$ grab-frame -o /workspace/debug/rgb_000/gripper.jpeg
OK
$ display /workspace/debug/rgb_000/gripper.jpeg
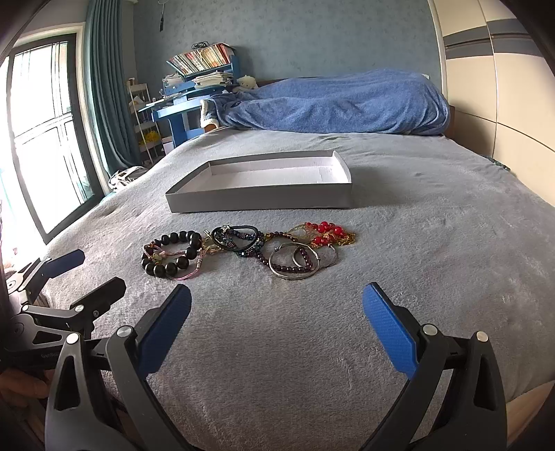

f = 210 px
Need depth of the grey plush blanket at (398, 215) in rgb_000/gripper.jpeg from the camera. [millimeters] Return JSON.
{"result_mm": 261}

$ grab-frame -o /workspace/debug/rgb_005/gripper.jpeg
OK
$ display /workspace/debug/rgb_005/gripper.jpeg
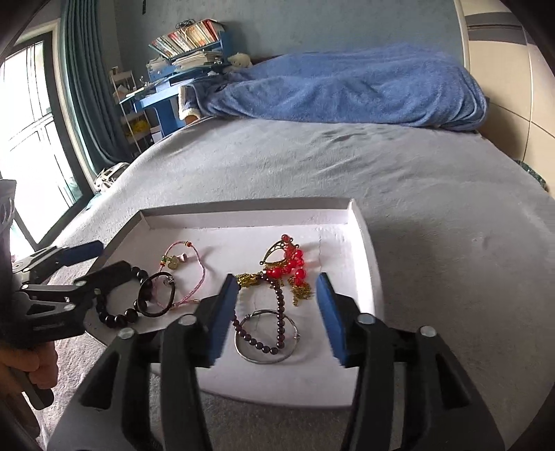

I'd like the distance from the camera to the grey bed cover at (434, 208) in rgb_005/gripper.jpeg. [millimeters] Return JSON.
{"result_mm": 239}

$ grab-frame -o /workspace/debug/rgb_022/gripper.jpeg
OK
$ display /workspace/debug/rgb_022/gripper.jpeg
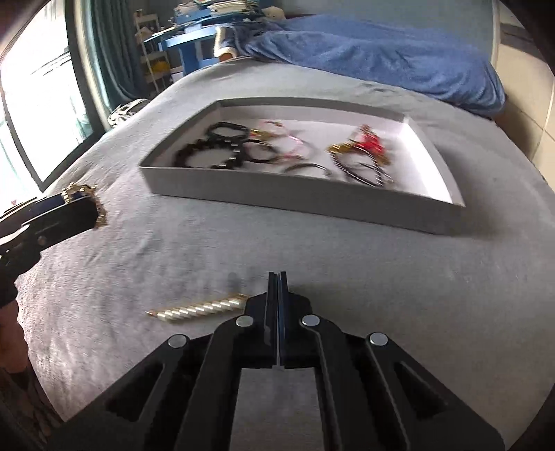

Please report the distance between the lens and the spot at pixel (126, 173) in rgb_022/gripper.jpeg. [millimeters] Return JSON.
{"result_mm": 237}

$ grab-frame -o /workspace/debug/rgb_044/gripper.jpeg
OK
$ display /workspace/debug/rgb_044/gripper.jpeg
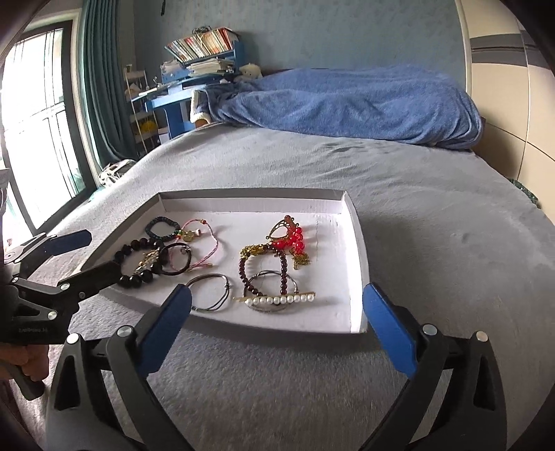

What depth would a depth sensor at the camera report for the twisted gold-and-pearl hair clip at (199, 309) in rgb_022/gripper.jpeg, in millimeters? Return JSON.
{"result_mm": 118}

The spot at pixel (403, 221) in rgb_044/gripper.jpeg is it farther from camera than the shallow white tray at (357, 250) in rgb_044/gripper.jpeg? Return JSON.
{"result": true}

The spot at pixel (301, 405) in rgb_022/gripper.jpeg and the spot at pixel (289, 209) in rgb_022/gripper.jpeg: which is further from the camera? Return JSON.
{"result": "spot at pixel (289, 209) in rgb_022/gripper.jpeg"}

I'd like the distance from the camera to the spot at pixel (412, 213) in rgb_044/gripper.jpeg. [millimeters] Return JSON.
{"result_mm": 279}

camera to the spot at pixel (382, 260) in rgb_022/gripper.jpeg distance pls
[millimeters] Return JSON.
{"result_mm": 138}

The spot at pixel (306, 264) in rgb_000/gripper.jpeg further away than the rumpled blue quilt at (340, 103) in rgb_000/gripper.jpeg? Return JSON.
{"result": false}

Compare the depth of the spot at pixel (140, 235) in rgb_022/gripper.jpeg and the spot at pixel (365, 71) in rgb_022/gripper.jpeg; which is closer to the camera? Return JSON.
{"result": "spot at pixel (140, 235) in rgb_022/gripper.jpeg"}

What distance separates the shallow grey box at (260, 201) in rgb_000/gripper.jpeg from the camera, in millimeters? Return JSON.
{"result_mm": 301}

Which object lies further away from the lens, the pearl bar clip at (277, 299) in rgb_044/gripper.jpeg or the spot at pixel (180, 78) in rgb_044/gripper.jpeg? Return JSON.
{"result": "spot at pixel (180, 78) in rgb_044/gripper.jpeg"}

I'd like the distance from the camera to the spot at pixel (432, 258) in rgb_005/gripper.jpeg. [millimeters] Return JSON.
{"result_mm": 178}

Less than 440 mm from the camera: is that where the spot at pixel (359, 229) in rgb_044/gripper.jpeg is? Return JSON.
{"result": true}

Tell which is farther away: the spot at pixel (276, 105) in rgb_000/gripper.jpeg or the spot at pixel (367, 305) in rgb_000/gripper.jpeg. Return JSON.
{"result": "spot at pixel (276, 105) in rgb_000/gripper.jpeg"}

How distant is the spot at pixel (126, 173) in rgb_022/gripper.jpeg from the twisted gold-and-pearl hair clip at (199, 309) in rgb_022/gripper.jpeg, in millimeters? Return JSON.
{"result_mm": 235}

